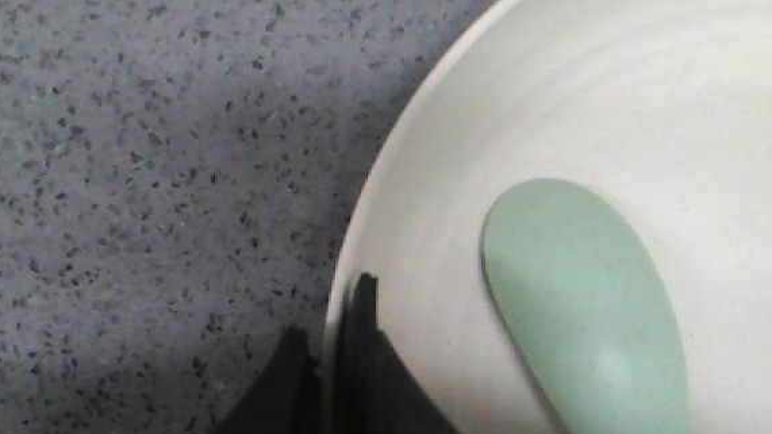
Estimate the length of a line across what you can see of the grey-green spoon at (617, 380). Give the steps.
Actual span ≈ 3.3 cm
Edge pixels: (556, 411), (681, 348)
Span in pixels = sqrt((681 - 556)^2 + (411 - 348)^2) = 140 px
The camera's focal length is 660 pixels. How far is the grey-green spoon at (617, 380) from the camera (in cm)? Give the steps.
Distance = focal length * actual span / span in pixels = 660 * 3.3 / 140 = 15.6 cm
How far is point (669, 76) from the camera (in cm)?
16.4
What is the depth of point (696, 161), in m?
0.166
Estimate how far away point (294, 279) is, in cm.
15.7
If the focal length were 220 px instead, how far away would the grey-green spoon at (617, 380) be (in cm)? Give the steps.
Distance = focal length * actual span / span in pixels = 220 * 3.3 / 140 = 5.2 cm
